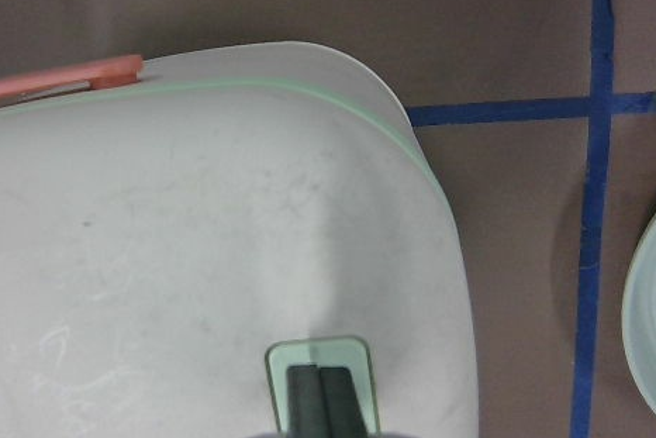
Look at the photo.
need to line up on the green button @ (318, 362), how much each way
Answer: The sideways and vertical offset from the gripper's axis to the green button @ (318, 362) is 0.000m right and 0.012m up.
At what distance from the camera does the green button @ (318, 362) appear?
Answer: Measured from the camera, the green button @ (318, 362) is 0.160m away.
